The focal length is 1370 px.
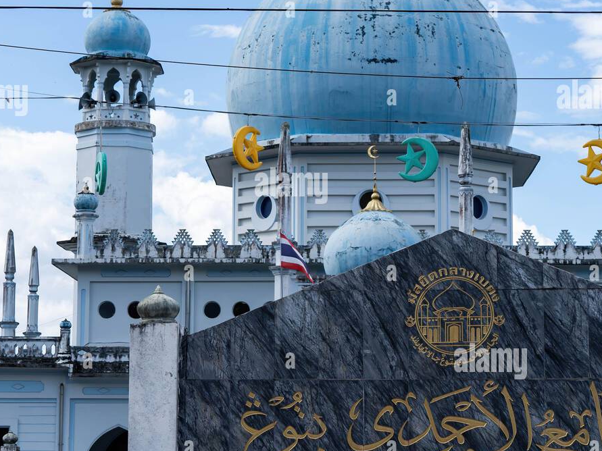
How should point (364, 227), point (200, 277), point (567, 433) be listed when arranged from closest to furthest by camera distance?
point (567, 433) < point (364, 227) < point (200, 277)

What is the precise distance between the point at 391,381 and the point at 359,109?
21565 millimetres

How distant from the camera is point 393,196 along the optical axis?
1653 inches

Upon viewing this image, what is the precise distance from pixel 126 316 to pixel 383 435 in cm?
2077

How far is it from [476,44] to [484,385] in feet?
76.6

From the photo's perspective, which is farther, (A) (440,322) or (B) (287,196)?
(B) (287,196)

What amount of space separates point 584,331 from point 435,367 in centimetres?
232

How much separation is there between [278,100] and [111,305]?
26.7ft

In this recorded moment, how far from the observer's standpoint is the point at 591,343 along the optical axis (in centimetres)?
2073

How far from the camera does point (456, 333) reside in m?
20.8

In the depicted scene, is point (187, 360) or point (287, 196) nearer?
point (187, 360)

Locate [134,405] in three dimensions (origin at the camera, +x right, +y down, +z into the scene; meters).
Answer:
(-2.50, 2.70, 20.56)

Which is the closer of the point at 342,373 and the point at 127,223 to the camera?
the point at 342,373

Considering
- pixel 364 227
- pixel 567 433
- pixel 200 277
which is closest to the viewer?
pixel 567 433

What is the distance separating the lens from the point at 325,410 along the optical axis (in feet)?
67.7

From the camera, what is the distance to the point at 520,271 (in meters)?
21.0

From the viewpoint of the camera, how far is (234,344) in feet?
68.2

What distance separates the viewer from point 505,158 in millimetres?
43035

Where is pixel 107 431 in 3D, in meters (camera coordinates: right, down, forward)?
(-5.47, 5.80, 38.72)

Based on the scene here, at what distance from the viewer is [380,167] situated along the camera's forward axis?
4201 cm

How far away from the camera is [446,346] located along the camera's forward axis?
20.8m

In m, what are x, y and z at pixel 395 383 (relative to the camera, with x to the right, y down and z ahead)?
(1.42, 2.37, 20.70)

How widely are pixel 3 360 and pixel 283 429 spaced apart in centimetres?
1990
